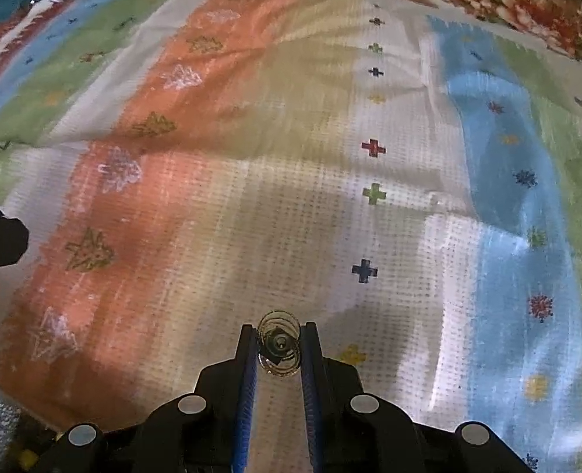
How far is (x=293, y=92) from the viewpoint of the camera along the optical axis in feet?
1.006

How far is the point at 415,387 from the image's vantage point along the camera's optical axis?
0.182 m

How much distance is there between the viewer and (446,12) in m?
0.451

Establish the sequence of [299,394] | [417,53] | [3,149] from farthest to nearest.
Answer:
[417,53], [3,149], [299,394]

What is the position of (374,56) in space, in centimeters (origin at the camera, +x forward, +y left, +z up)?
(34.8, -9.1, 19.6)

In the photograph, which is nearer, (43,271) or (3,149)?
(43,271)

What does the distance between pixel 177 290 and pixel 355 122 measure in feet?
0.639

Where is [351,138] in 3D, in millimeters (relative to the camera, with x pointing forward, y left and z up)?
(279, -49, 79)

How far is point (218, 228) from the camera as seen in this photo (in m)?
0.237

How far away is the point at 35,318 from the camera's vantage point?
191 mm

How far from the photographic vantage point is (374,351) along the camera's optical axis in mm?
194

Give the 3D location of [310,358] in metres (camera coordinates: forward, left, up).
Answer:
(0.097, -0.006, -0.034)

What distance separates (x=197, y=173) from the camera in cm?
24.9

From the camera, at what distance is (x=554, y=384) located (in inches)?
7.28

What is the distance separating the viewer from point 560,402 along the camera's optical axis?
0.586 feet

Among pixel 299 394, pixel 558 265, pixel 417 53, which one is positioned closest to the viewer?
pixel 299 394

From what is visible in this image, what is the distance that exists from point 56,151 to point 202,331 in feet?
0.671

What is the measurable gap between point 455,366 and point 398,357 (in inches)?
1.55

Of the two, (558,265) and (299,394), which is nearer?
(299,394)

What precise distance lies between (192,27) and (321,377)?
0.422 metres

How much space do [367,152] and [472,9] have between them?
468 millimetres

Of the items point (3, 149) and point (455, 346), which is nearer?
point (455, 346)

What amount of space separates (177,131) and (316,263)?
16.3 cm
